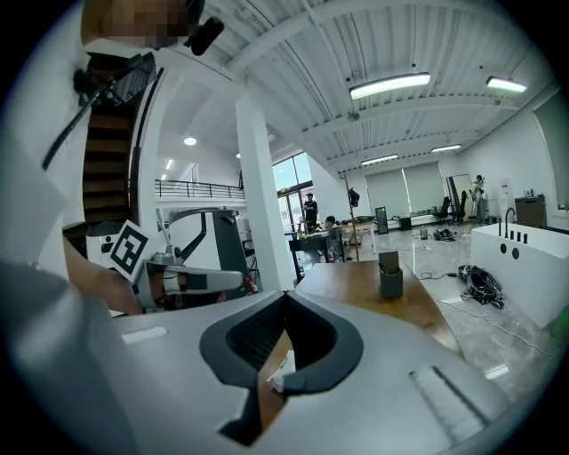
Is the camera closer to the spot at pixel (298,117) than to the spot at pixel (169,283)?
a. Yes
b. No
b. No
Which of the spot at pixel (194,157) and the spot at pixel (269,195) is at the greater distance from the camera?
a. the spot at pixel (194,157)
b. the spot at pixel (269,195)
a. the spot at pixel (194,157)
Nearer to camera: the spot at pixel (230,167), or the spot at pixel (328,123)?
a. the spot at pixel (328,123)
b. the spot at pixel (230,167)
a. the spot at pixel (328,123)
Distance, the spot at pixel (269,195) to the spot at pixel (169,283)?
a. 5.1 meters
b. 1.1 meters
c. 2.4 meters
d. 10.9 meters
b. 1.1 meters
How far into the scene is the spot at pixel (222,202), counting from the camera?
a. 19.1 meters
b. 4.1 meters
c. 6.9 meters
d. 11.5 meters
c. 6.9 meters
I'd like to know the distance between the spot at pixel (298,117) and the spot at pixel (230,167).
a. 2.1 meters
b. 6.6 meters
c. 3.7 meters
b. 6.6 meters
